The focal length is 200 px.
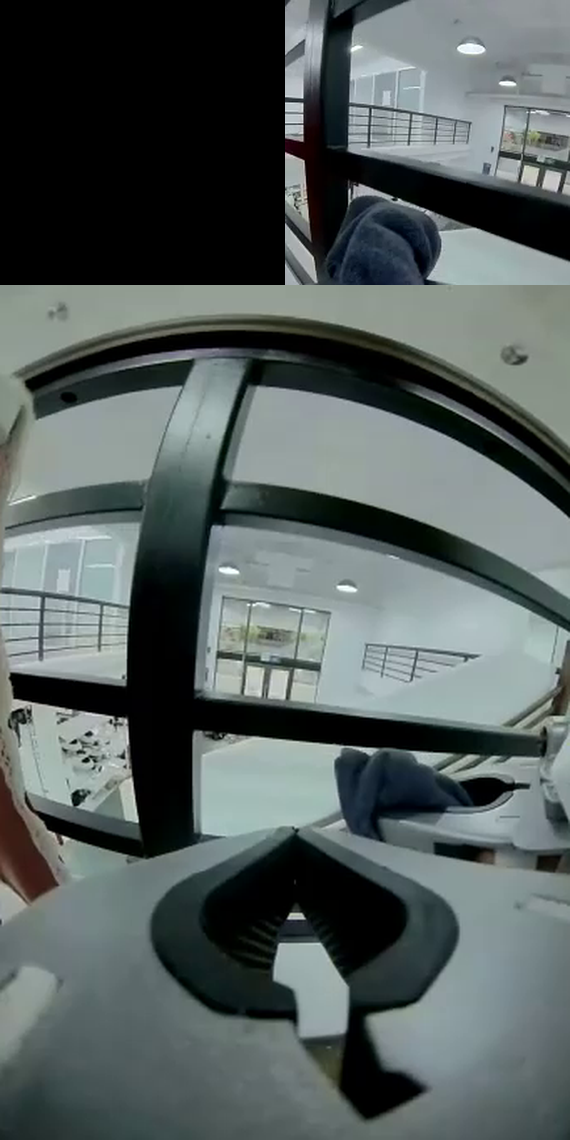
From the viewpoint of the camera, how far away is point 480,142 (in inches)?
311.69

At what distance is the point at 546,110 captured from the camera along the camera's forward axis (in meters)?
6.81

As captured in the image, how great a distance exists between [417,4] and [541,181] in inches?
262.10

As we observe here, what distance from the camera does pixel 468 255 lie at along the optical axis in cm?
169.9

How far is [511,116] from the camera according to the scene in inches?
294.39

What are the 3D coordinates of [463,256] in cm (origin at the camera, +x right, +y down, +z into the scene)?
(37.8, 107.5, 172.8)

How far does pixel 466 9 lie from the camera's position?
3972 mm

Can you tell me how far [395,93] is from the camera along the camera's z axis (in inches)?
236.66

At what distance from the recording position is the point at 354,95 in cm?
709.3

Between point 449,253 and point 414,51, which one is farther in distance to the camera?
point 414,51

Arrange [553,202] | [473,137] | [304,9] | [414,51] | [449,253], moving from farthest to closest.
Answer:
1. [473,137]
2. [414,51]
3. [304,9]
4. [449,253]
5. [553,202]

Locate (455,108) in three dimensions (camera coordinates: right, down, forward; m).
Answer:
(0.976, -1.207, 7.214)

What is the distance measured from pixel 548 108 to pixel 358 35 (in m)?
6.37

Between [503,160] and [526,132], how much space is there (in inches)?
52.74

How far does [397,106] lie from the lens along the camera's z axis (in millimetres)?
5991

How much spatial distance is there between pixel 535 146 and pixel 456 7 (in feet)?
17.39

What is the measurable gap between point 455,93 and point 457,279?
609.4 cm

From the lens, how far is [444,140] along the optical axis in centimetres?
686.8

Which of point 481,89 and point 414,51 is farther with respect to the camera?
point 481,89

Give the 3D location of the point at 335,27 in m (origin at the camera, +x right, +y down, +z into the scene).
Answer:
(-0.097, -0.135, 0.201)

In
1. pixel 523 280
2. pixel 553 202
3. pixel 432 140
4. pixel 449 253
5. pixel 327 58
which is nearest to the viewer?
pixel 553 202

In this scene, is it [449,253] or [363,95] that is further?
[363,95]

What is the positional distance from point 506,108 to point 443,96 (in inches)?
106.99
